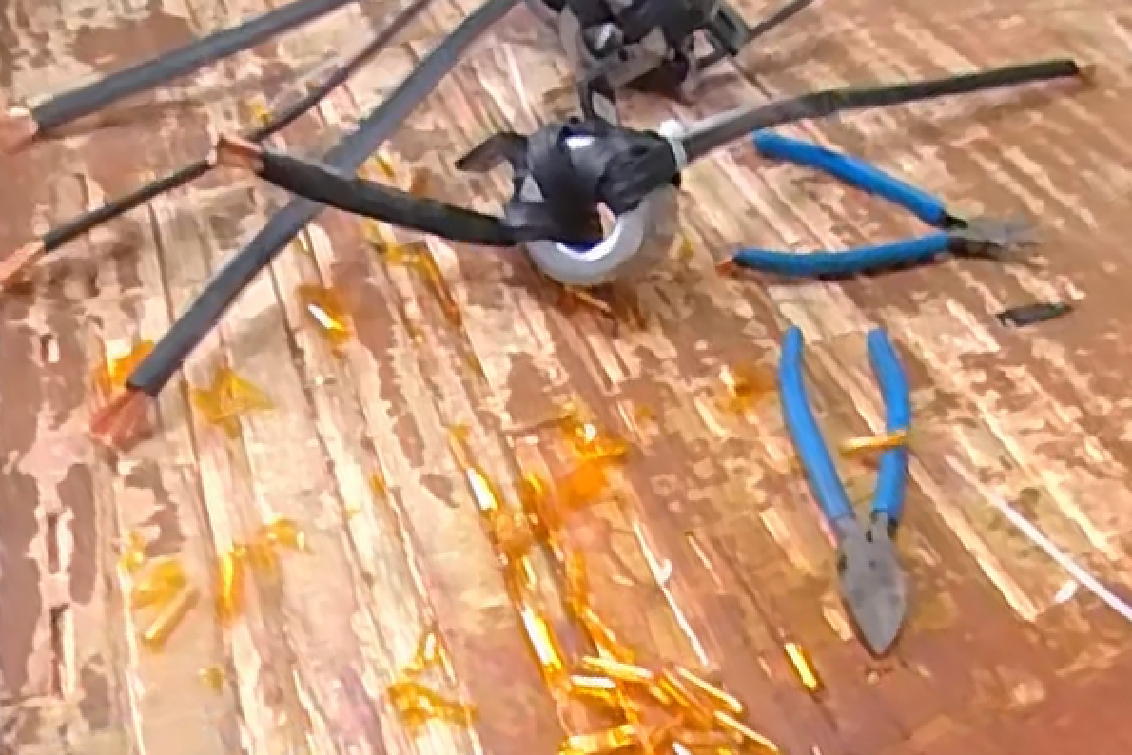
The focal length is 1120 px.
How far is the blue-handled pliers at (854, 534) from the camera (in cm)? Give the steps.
Opposite edges: (866, 337), (898, 636)
Physical span parallel to the image plane ~ 11.3 cm
Span in pixels = sqrt((898 - 866)**2 + (636 - 337)**2) = 301 px
Distance = focal length * physical span / span in pixels = 1120 * 11.3 / 301 = 42.0 cm
